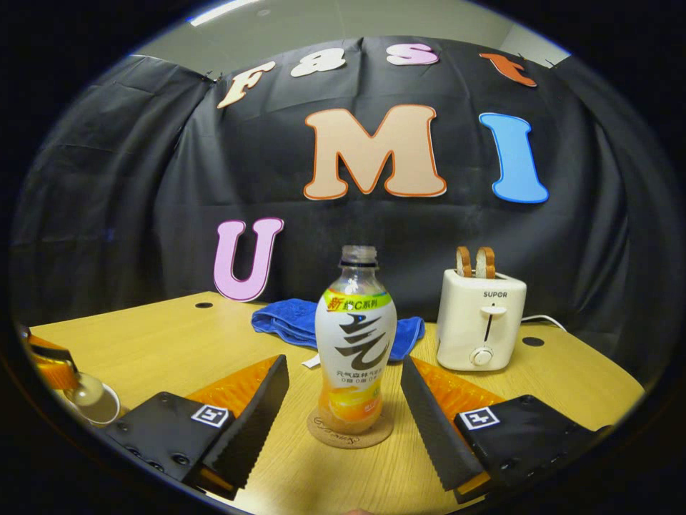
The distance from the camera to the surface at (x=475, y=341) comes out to 222 mm.
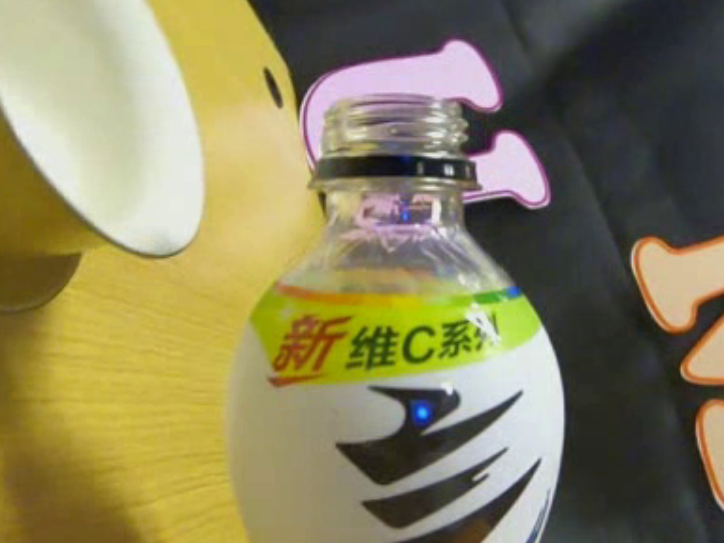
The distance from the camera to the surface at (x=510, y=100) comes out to 647 mm.
